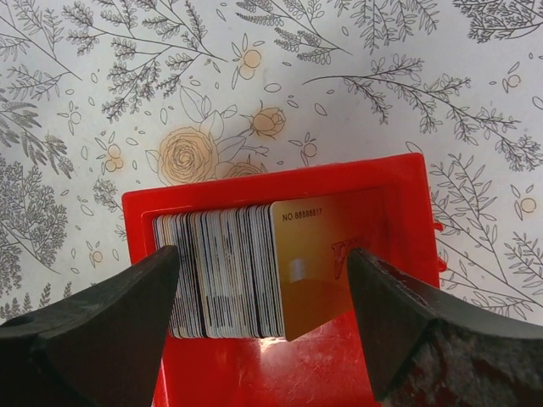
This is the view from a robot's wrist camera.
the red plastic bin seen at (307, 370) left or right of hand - Right.
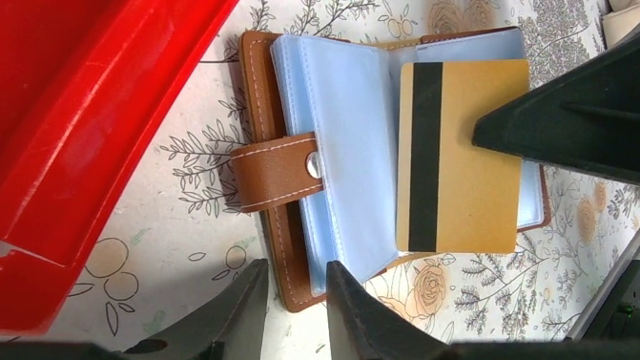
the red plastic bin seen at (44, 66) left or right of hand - Left.
